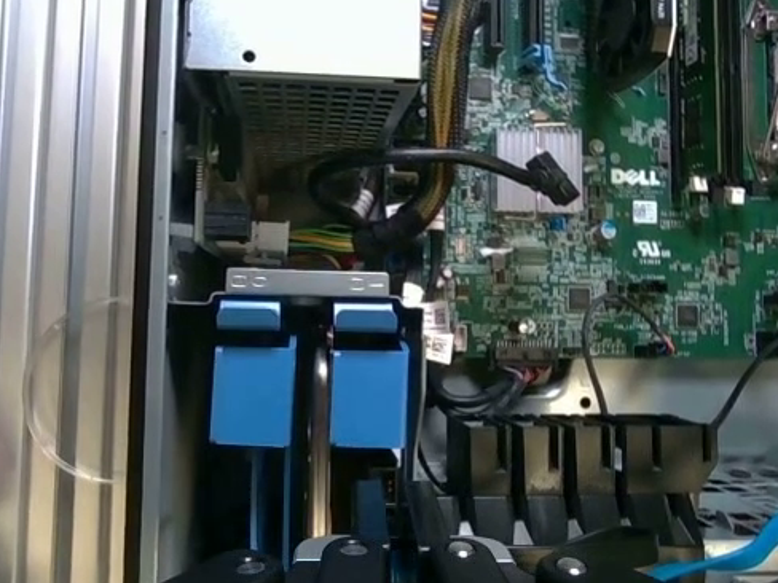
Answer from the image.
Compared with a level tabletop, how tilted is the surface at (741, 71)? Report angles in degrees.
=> 23
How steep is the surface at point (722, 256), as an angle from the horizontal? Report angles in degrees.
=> 0
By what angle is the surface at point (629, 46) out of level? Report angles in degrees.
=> 89
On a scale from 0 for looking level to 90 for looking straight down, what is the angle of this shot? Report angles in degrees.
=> 83
